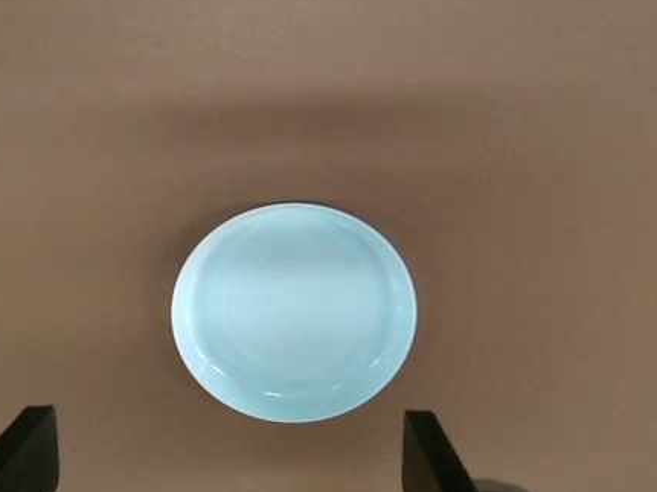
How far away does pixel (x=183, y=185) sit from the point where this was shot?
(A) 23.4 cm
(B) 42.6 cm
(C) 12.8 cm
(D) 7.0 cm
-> B
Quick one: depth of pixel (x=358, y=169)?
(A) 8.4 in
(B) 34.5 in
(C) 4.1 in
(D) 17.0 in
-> D
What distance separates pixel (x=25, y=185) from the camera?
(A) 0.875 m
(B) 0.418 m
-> B
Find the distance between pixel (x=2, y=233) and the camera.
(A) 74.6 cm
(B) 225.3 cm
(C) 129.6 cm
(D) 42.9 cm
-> D
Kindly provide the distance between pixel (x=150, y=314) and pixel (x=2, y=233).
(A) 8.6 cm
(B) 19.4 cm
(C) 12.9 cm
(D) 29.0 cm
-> C
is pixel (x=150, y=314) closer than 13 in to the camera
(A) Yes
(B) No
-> B
